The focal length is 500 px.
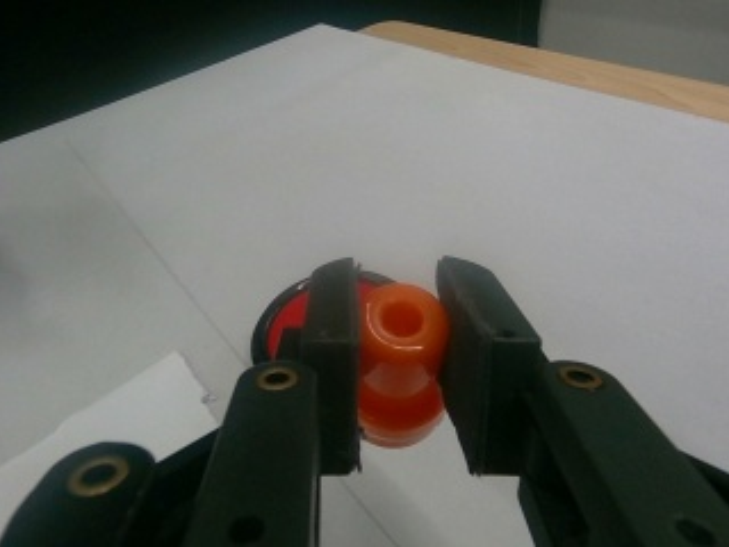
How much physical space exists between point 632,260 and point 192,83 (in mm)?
402

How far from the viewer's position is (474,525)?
0.481ft

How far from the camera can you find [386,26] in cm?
56.7

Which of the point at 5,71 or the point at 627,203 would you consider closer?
the point at 627,203

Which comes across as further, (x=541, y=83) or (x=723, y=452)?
(x=541, y=83)

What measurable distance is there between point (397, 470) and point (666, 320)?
0.120 meters

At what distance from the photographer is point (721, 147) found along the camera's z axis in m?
0.277

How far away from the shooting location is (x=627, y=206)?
0.812 feet

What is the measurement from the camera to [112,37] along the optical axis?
0.462 metres

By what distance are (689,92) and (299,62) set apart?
0.321 metres

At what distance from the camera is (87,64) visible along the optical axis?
1.494 ft

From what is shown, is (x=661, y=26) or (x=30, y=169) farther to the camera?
(x=661, y=26)

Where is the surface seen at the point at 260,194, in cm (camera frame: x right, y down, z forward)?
(-6.3, -4.8, 29.9)

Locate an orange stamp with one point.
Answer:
[402, 363]

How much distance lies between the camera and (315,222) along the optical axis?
0.272 meters

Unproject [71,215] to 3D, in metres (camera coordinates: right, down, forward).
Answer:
(-0.187, -0.037, 0.310)

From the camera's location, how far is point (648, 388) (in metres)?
0.172

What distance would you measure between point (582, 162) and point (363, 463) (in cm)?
21.1
